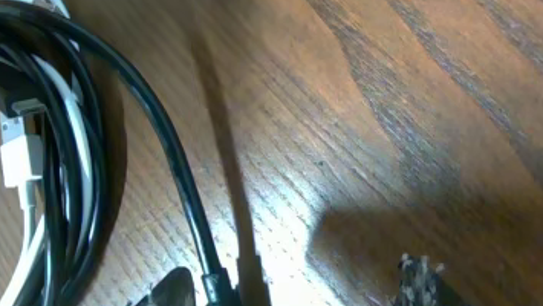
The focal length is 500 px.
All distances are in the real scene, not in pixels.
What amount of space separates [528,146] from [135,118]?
0.102 m

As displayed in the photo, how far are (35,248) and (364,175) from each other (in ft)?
0.304

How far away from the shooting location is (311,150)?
0.122 meters

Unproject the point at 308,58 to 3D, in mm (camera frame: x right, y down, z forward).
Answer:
(9, -23, 123)

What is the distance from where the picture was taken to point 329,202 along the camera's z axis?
12.0cm

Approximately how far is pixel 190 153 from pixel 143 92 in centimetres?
2.0

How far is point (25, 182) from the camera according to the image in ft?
0.470

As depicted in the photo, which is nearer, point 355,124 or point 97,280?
point 355,124

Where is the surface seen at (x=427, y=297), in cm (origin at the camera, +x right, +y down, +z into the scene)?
(2.5, 2.3, 7.9)

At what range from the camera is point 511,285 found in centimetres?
10.4

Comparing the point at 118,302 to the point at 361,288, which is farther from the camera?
the point at 118,302

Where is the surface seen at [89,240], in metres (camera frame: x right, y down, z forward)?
(-0.051, 0.025, 0.141)

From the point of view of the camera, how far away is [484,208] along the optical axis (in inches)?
4.18

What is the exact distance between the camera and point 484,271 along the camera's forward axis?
106mm

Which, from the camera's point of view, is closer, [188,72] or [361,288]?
[361,288]

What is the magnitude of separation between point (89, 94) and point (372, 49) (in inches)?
3.18

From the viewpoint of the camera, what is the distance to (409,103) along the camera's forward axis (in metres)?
0.113

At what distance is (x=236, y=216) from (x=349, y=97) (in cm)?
4.2

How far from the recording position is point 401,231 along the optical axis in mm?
113

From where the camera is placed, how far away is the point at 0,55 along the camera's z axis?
146mm

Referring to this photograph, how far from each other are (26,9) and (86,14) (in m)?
0.017
